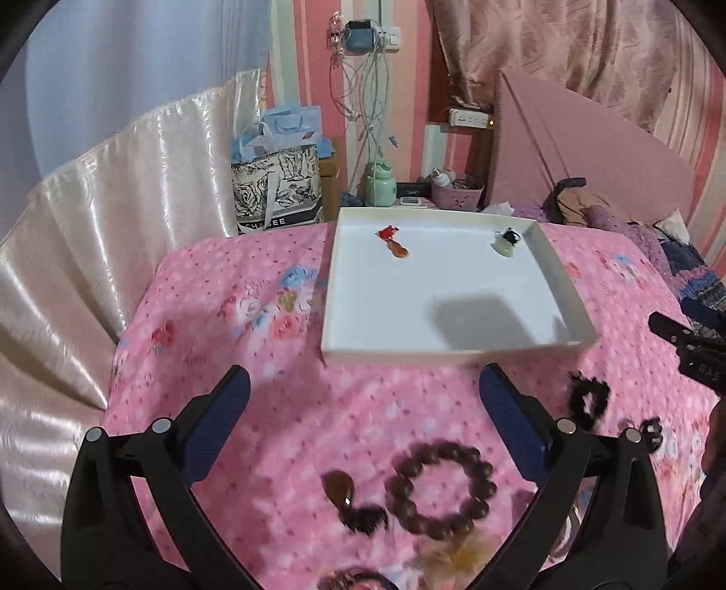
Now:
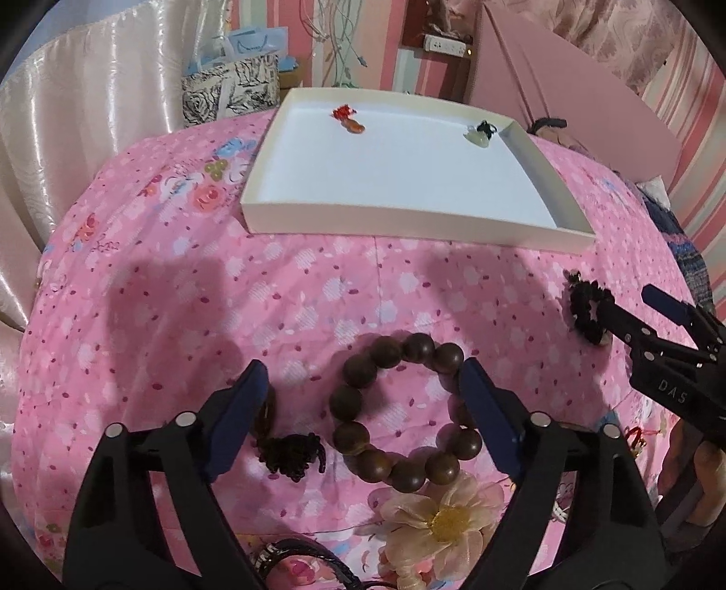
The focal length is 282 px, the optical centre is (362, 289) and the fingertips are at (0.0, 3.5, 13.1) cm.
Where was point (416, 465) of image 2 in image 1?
[445, 524]
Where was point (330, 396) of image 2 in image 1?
[391, 484]
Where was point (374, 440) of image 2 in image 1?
[419, 510]
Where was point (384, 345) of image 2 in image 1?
[427, 450]
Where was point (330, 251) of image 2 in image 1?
[388, 380]
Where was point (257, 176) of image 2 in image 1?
[328, 320]
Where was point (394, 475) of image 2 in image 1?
[430, 530]
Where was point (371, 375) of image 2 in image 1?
[419, 470]
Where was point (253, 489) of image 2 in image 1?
[336, 541]
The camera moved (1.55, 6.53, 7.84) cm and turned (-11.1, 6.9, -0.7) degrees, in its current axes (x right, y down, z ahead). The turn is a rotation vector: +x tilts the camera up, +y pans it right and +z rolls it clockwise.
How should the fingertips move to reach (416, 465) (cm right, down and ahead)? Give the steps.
Same point in image 1: (445, 524)
Lens distortion: too large to triangulate
Estimated depth ≈ 12.6 cm
Right of the camera ≈ 2.8 cm
Down from the camera ≈ 9.4 cm
From the fingertips = (right, down, depth) - fingertips = (2.8, 9.4, 12.6) - (0.0, 3.5, 13.1) = (2.8, 5.9, -0.5) cm
Between the fingers? no
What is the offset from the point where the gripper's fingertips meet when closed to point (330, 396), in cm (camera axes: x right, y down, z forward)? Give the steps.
Same point in image 1: (391, 484)
Lens distortion: too large to triangulate
Estimated depth ≈ 14.5 cm
Right of the camera ≈ -1.8 cm
Down from the camera ≈ 5.8 cm
From the fingertips = (right, down, depth) - fingertips = (-1.8, 5.8, 14.5) - (0.0, 3.5, 13.1) = (-1.8, 2.3, 1.4) cm
Between the fingers? no
